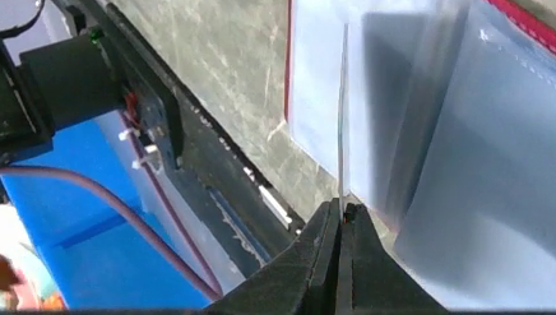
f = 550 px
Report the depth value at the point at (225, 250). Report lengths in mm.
427
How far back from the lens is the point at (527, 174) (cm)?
12.7
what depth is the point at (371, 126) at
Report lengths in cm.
17.5
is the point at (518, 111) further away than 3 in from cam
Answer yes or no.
Yes
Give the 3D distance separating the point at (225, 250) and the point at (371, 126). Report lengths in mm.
273
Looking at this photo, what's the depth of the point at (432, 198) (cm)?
16.2
